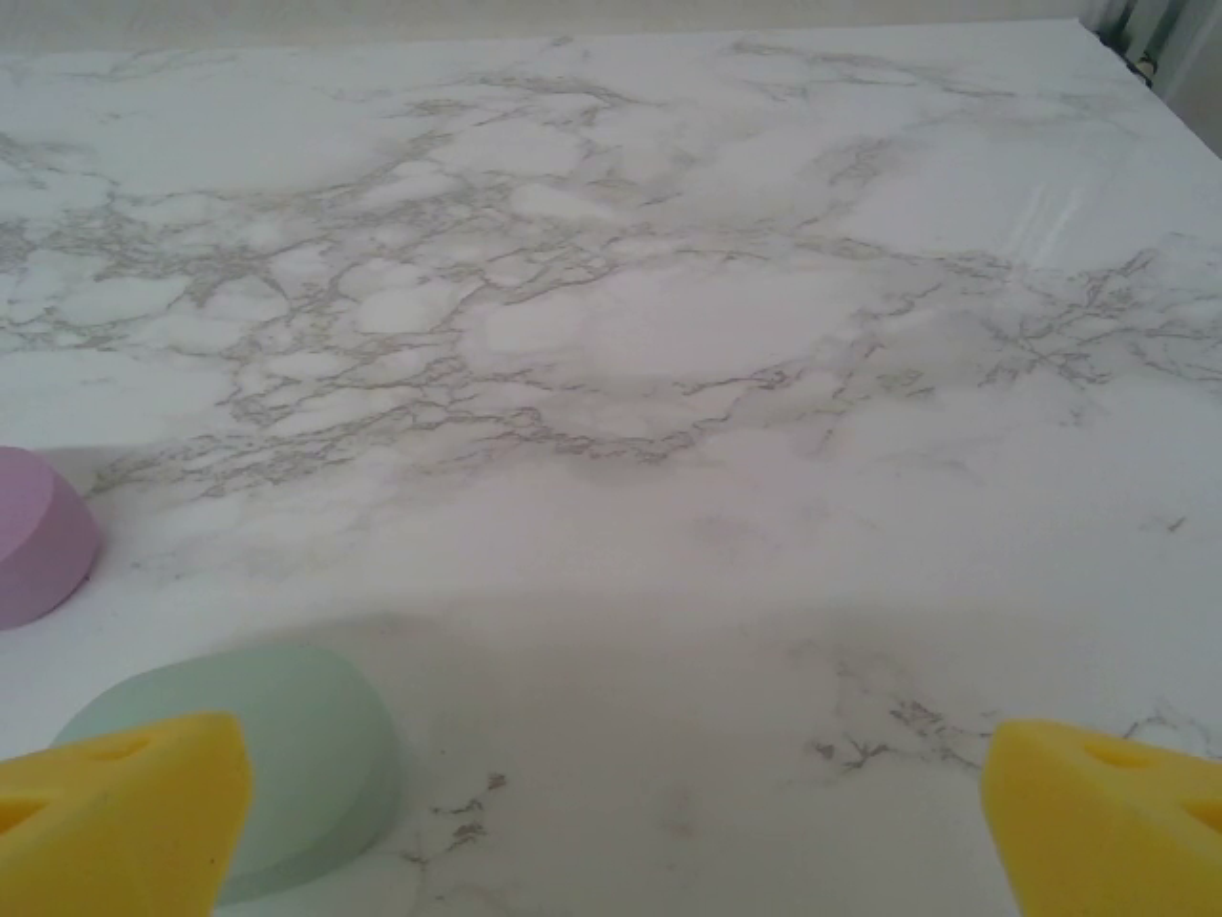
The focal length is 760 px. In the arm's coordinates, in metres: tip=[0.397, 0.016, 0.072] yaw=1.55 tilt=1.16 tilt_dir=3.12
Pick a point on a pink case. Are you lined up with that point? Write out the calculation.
Pink case: pixel (39, 535)
Where the gripper would land, going straight down: (620, 866)
Offset right in the image ≈ -0.125 m
Offset up in the image ≈ 0.059 m
Image right, in the arm's axes = (cos(yaw), sin(yaw)) = (cos(1.55), sin(1.55)) = (0.021, 1.000)
Image up, in the arm's axes = (-sin(yaw), cos(yaw)) = (-1.000, 0.021)
Move = offset right * image right + offset up * image up = -0.125 * (0.021, 1.000) + 0.059 * (-1.000, 0.021) = (-0.062, -0.124) m
Target = tip + move = (0.397, 0.016) + (-0.062, -0.124) = (0.335, -0.108) m
Distance to move = sqrt((-0.062)^2 + (-0.124)^2) = 0.139 m
Lined up (within 0.02 m)? 0.139 >= 0.02, so no
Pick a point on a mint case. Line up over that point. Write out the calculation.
Mint case: pixel (268, 765)
Where the gripper would land, going straight down: (620, 866)
Offset right in the image ≈ -0.060 m
Offset up in the image ≈ 0.011 m
Image right, in the arm's axes = (cos(yaw), sin(yaw)) = (cos(1.55), sin(1.55)) = (0.021, 1.000)
Image up, in the arm's axes = (-sin(yaw), cos(yaw)) = (-1.000, 0.021)
Move = offset right * image right + offset up * image up = -0.060 * (0.021, 1.000) + 0.011 * (-1.000, 0.021) = (-0.012, -0.060) m
Target = tip + move = (0.397, 0.016) + (-0.012, -0.060) = (0.385, -0.044) m
Distance to move = sqrt((-0.012)^2 + (-0.060)^2) = 0.061 m
Already lined up (within 0.02 m)? 0.061 >= 0.02, so no
